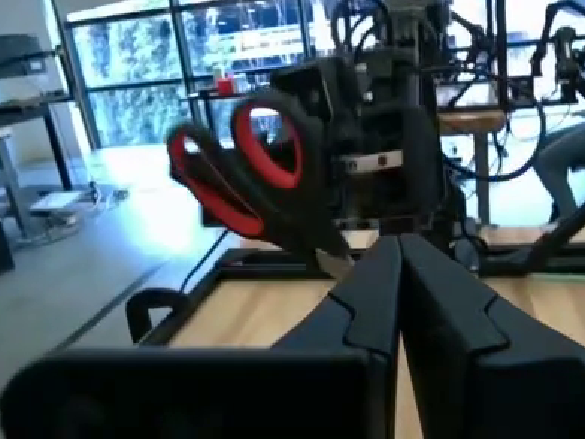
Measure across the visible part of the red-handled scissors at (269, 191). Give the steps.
True size ≈ 6.4 cm
Edges: (203, 207), (324, 178)
Apparent size = √((324 − 203)² + (207 − 178)²) = 124 px
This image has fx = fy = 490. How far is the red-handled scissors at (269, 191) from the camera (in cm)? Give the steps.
Distance = focal length × true size ÷ apparent size = 490 × 6.4 ÷ 124 = 25.3 cm
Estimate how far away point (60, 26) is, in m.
4.720
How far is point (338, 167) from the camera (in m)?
0.270
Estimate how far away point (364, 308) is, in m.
0.071
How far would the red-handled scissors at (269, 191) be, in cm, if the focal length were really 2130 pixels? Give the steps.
Distance = focal length × true size ÷ apparent size = 2130 × 6.4 ÷ 124 = 109.9 cm
